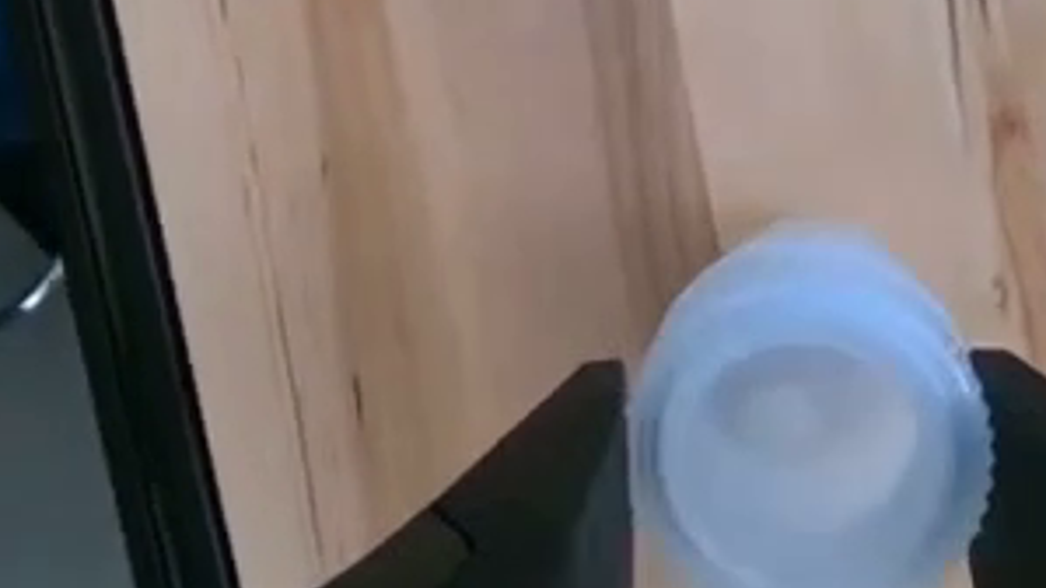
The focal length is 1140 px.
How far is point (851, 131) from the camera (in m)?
0.151
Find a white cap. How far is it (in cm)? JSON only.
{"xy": [809, 400], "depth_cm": 9.5}
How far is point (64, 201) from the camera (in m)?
0.191
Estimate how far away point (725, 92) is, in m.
0.155
